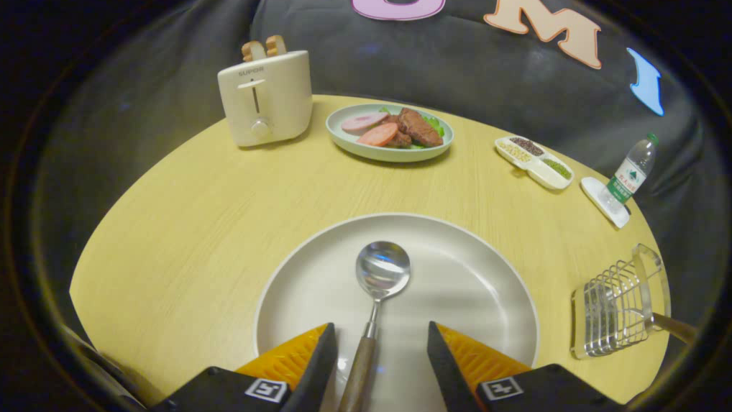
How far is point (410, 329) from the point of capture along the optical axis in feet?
0.494

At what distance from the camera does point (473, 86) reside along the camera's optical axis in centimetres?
49.1

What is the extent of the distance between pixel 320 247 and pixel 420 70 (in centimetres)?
58.7

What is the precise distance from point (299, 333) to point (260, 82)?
1.143ft

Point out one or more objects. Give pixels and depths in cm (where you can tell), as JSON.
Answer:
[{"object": "spoon", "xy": [370, 327], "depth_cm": 14.1}, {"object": "holder", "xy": [612, 312]}, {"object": "plate", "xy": [469, 282], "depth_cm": 18.0}]

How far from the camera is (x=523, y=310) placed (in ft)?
0.457

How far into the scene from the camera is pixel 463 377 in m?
0.067

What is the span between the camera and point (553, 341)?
13.3 cm

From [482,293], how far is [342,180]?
21.9 cm

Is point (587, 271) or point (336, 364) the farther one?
point (587, 271)

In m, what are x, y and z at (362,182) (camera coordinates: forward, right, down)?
(0.297, -0.005, -0.035)

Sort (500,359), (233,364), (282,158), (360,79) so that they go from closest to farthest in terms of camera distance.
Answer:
(500,359) < (233,364) < (282,158) < (360,79)

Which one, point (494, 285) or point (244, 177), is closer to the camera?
point (494, 285)

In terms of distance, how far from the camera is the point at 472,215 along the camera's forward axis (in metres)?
0.260

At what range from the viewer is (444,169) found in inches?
13.02

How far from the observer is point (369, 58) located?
20.96 inches

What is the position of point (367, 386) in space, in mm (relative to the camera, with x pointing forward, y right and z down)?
(115, -3, 140)

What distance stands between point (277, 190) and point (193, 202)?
0.135 m
